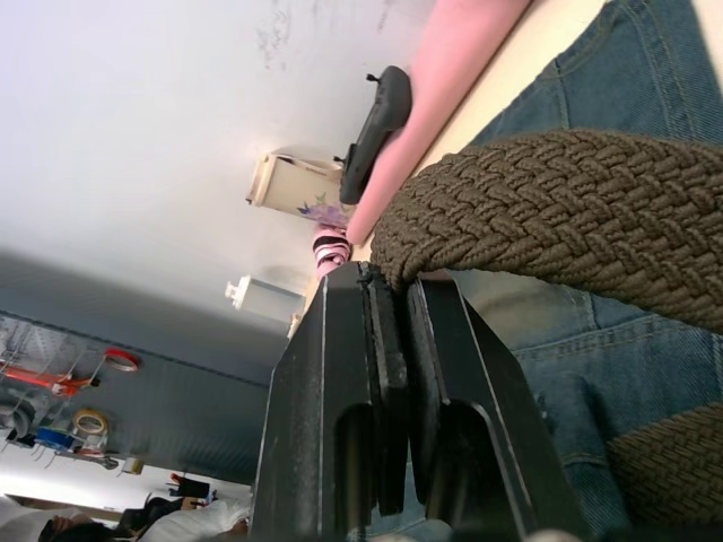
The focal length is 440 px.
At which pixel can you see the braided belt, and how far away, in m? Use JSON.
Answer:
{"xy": [564, 215], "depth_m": 0.068}

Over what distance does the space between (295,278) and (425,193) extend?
0.965 m

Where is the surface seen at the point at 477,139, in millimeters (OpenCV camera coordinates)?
(111, -117, 410)

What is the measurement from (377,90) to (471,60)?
0.156 m

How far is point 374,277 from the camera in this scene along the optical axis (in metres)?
0.079

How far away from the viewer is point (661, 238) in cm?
6.7

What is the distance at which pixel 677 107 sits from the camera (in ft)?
0.672

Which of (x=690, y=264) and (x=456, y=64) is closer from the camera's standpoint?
(x=690, y=264)

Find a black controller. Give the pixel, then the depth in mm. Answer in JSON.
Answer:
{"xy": [380, 123], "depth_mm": 563}

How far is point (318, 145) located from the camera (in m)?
0.754

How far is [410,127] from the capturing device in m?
0.548

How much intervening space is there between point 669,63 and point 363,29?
459mm

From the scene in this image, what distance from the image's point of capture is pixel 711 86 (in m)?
0.191

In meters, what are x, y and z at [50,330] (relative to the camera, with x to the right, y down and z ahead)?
(-0.625, 0.132, 0.890)

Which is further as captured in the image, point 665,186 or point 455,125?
point 455,125

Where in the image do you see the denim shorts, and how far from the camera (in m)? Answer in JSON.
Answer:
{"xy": [644, 67], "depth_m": 0.235}

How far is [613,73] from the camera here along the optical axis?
25.8 centimetres

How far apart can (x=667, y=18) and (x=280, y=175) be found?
0.603 meters

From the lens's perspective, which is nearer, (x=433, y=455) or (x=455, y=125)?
(x=433, y=455)

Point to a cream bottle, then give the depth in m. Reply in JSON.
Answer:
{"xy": [288, 181], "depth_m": 0.758}

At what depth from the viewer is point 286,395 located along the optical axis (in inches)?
2.42
